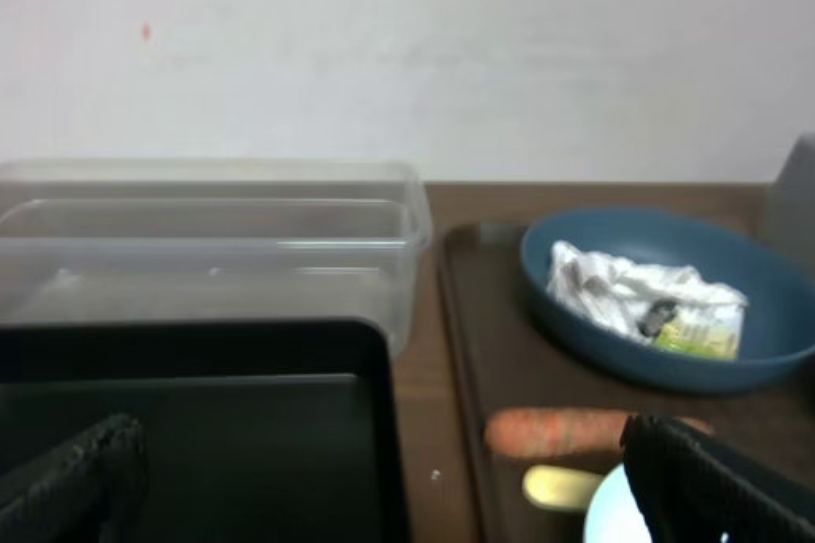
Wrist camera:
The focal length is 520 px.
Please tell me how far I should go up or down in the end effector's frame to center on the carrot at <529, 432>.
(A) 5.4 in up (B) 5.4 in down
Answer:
B
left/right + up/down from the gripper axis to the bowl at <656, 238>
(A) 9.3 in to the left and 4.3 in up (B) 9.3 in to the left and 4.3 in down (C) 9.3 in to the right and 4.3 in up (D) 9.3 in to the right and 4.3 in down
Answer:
D
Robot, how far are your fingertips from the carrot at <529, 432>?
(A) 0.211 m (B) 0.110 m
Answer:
A
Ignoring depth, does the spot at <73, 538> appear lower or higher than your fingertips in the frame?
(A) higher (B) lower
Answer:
B
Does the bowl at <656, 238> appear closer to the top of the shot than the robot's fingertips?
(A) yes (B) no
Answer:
A
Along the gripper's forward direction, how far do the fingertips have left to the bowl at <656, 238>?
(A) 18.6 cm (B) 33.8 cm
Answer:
B
